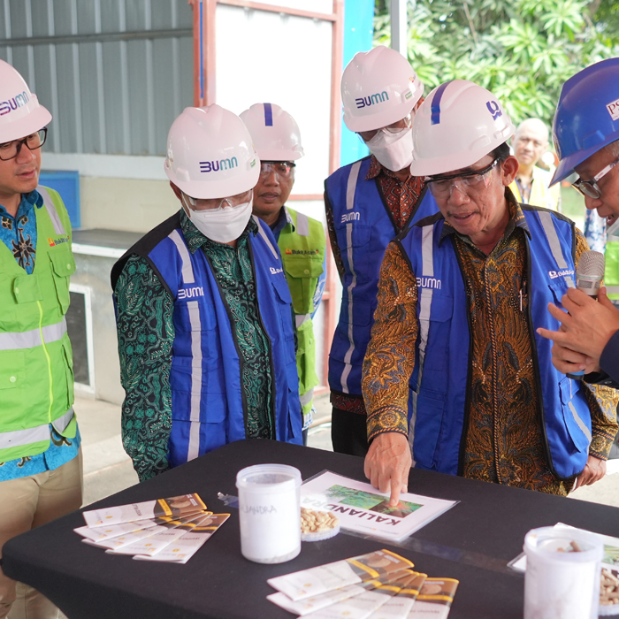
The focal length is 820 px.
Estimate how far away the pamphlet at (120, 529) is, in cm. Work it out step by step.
Edges: (75, 532), (157, 523)
True size ≈ 15.9 cm
Apparent size = sqrt((157 - 75)^2 + (532 - 523)^2) = 82 px
Distance from the camera = focal length * true size / apparent size = 820 * 15.9 / 82 = 159.0 cm
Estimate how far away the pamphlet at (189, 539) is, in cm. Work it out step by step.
Edges: (142, 560), (230, 513)
True size ≈ 18.2 cm
Apparent size = sqrt((230 - 142)^2 + (560 - 513)^2) = 100 px
Distance from the camera = focal length * true size / apparent size = 820 * 18.2 / 100 = 149.2 cm
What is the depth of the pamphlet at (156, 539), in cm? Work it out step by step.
Edges: (114, 554), (211, 513)
True size ≈ 19.6 cm
Apparent size = sqrt((211 - 114)^2 + (554 - 513)^2) = 105 px
Distance from the camera = focal length * true size / apparent size = 820 * 19.6 / 105 = 153.1 cm
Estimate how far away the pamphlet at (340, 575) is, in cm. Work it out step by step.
Edges: (278, 590), (403, 557)
True size ≈ 21.6 cm
Apparent size = sqrt((403 - 278)^2 + (590 - 557)^2) = 129 px
Distance from the camera = focal length * true size / apparent size = 820 * 21.6 / 129 = 137.3 cm
